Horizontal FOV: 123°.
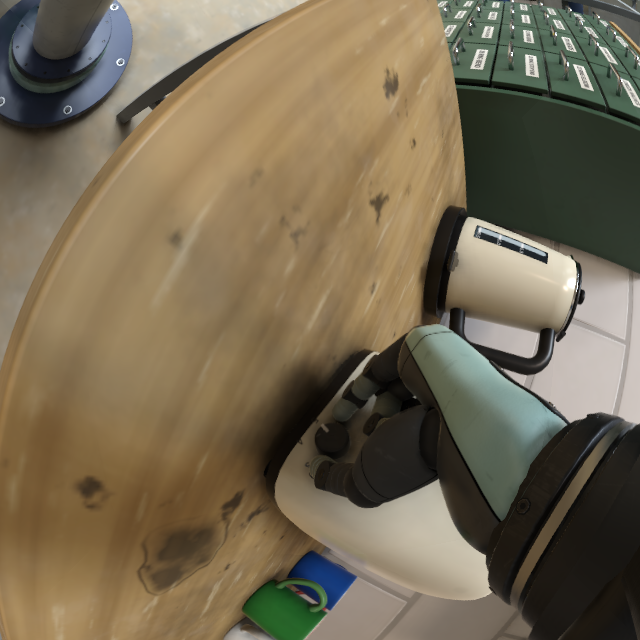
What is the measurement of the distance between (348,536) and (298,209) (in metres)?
0.20

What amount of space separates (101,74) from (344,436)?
104.3cm

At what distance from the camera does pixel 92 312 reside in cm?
7.9

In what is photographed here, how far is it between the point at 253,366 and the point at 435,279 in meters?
0.30

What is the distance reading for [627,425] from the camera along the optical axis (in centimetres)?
4.0

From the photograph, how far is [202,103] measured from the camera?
0.08 metres

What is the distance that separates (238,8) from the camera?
2.286ft

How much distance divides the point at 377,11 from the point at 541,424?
10.25 inches

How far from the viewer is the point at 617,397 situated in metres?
0.38

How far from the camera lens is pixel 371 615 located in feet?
1.33

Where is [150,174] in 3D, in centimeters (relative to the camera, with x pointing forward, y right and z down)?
(8.1, -5.7, -4.9)

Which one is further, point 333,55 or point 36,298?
point 333,55

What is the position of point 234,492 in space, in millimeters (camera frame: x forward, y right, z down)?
(177, -59, 119)

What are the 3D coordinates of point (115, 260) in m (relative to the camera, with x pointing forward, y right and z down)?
(0.081, -0.067, -0.020)

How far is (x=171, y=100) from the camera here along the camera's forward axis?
0.08 metres

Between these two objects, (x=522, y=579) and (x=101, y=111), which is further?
(x=101, y=111)

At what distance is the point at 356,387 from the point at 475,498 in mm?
126

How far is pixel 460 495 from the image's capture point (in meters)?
0.06

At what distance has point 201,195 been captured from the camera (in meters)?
0.10

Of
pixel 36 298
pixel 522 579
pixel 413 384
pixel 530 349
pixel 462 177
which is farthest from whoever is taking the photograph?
pixel 530 349

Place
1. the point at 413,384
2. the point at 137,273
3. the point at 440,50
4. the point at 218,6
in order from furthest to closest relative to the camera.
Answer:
the point at 218,6 → the point at 440,50 → the point at 413,384 → the point at 137,273

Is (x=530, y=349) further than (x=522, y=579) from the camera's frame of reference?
Yes

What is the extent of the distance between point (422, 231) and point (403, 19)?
23.4 cm
